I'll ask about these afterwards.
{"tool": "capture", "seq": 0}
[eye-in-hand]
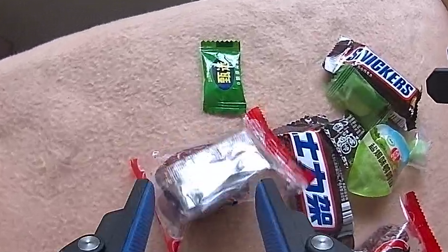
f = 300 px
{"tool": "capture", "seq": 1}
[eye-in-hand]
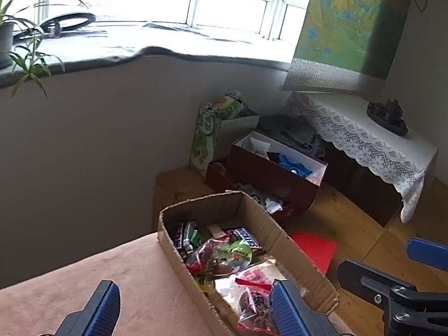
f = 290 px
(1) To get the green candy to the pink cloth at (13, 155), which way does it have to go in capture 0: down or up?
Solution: down
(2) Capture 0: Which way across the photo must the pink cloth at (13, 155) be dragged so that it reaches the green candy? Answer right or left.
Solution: right
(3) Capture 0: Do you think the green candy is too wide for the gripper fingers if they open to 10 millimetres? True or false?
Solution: true
